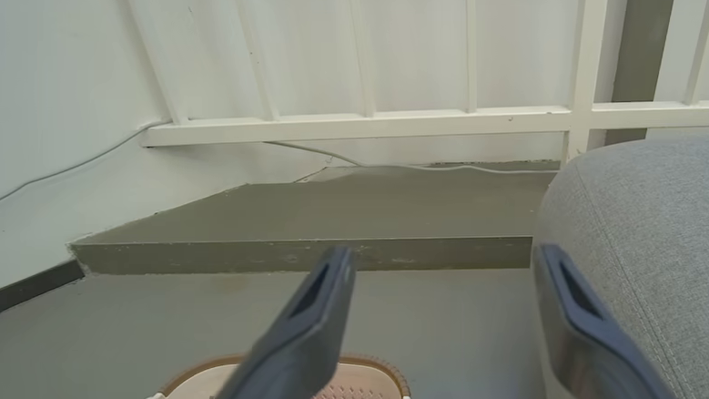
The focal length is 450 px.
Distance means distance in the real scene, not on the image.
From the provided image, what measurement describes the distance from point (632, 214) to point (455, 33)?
0.747 m

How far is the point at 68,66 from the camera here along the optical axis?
87.3 cm

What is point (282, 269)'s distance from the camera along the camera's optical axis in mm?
911

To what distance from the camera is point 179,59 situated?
3.157 feet

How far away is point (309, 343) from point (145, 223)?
1.025 metres

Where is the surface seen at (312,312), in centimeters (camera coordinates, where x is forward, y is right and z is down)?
(8.7, -0.8, 2.2)

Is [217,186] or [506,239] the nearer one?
[506,239]

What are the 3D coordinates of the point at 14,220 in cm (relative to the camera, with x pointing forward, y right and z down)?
(91.1, -62.5, 4.1)

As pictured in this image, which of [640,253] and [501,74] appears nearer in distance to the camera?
[640,253]

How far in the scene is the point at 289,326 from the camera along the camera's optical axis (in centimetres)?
8.5

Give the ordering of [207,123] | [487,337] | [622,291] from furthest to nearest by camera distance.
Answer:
1. [207,123]
2. [487,337]
3. [622,291]

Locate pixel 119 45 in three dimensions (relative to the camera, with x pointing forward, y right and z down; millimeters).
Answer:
(902, -428, -285)

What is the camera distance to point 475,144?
41.83 inches

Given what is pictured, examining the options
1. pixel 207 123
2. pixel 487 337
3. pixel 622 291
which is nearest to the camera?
pixel 622 291

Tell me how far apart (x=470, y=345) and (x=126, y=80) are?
2.639ft

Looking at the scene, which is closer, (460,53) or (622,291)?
(622,291)

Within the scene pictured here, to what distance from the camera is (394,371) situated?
1.563 ft

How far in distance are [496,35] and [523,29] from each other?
6.1 centimetres

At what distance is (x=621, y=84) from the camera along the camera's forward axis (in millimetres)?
940

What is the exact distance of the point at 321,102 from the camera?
44.40 inches

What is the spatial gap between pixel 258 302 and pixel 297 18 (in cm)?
63.3

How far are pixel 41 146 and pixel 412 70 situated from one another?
0.754 m

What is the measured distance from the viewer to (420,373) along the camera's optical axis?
0.638m
